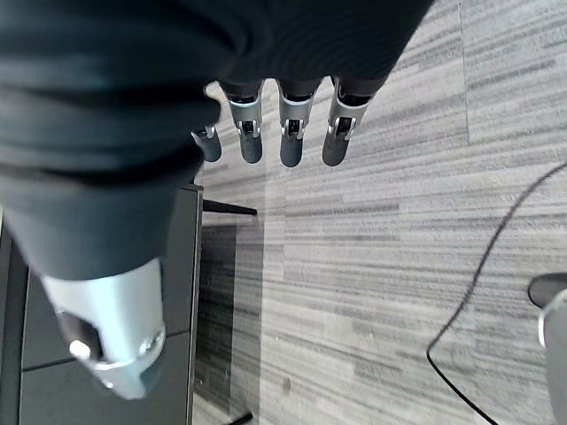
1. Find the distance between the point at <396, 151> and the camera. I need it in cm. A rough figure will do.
roughly 62 centimetres
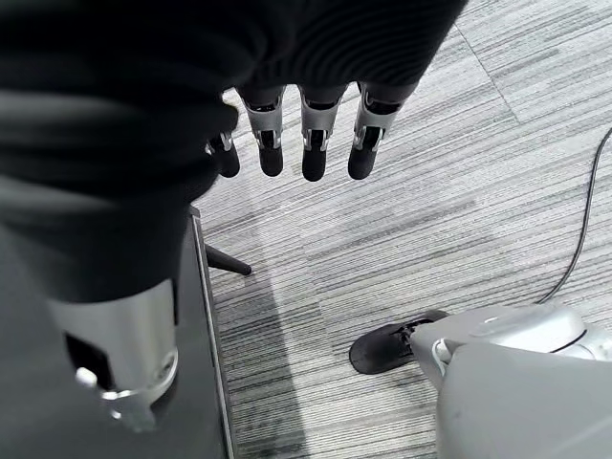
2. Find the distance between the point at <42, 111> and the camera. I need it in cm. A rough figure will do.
roughly 4 centimetres
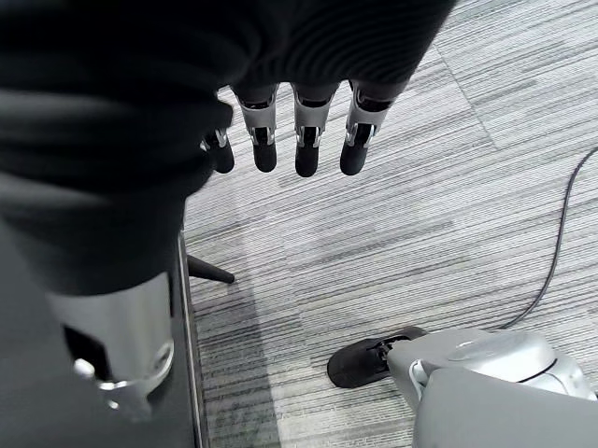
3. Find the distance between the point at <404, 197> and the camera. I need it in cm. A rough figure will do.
roughly 58 centimetres
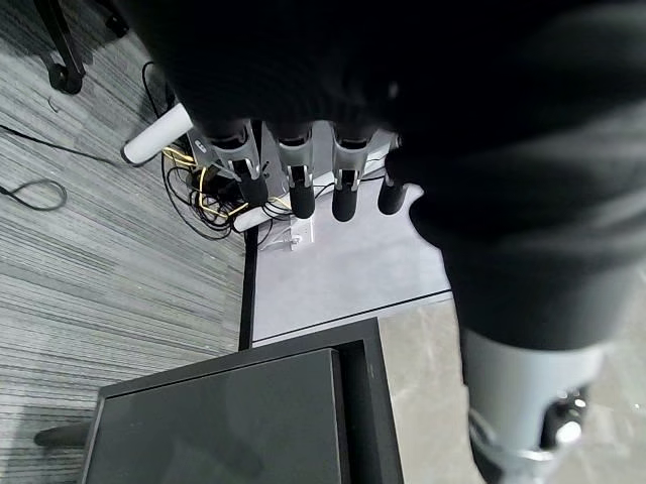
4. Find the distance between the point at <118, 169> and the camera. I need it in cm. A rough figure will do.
roughly 77 centimetres
